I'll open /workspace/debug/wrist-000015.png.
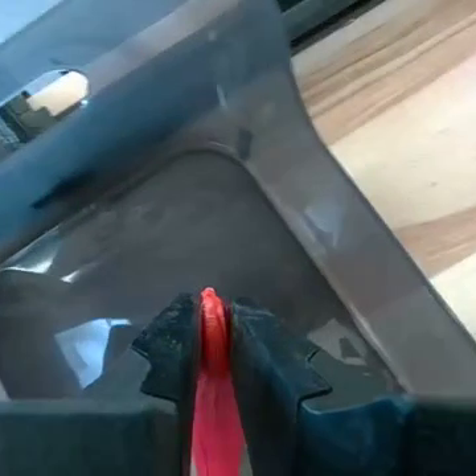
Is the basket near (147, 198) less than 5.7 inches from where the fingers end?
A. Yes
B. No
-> A
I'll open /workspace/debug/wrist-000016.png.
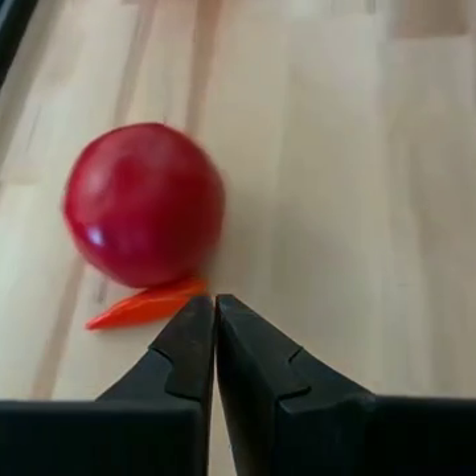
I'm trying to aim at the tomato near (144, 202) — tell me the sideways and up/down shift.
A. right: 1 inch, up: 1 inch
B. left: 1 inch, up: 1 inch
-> B
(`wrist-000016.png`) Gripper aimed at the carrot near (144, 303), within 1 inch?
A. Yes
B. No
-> B
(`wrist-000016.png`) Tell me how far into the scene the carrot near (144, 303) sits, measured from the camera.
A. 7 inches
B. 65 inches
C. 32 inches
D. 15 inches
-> A
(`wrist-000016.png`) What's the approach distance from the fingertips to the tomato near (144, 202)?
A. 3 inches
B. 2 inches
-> B
